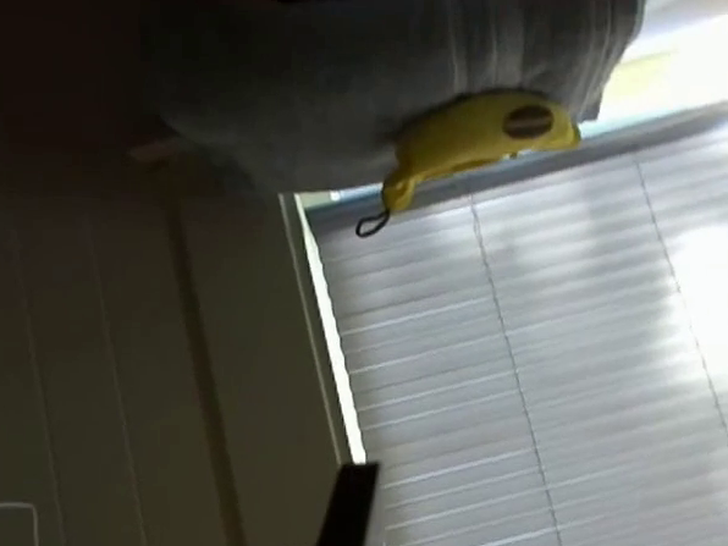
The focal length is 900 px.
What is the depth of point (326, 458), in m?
0.911
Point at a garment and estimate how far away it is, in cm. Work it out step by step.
Location: (292, 84)
Edge pixels: (155, 103), (621, 54)
Apparent span = √((621 − 155)² + (103 − 54)²) = 469 px
True span ≈ 38.8 cm
Depth = focal length × true span / apparent span = 900 × 38.8 / 469 = 74.5 cm
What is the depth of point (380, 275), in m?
0.963
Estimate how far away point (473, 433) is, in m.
0.933
